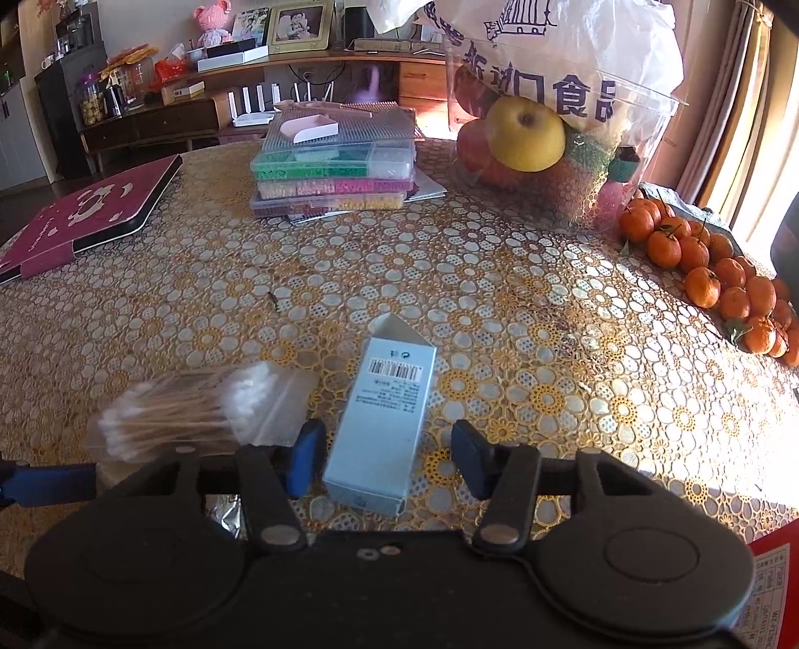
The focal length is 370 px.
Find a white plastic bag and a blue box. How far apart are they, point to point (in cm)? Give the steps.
White plastic bag: at (599, 52), depth ≈ 15.6 cm
Blue box: at (384, 410), depth ≈ 14.3 cm
Difference across the image ≈ 25.3 cm
Depth difference = 15.6 − 14.3 = 1.3 cm
Straight-line distance = √(difference across the image² + depth difference²) = √(25.3² + 1.3²) = 25.3 cm
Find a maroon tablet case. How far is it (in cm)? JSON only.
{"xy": [85, 215], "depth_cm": 28.5}
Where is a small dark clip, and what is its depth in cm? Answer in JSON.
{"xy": [273, 300], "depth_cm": 22.4}
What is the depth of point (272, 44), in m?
1.277
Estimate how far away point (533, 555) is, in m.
0.049
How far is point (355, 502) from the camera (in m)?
0.135
